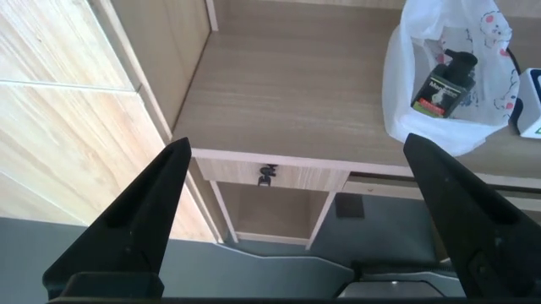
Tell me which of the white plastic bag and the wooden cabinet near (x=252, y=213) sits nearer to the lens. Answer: white plastic bag
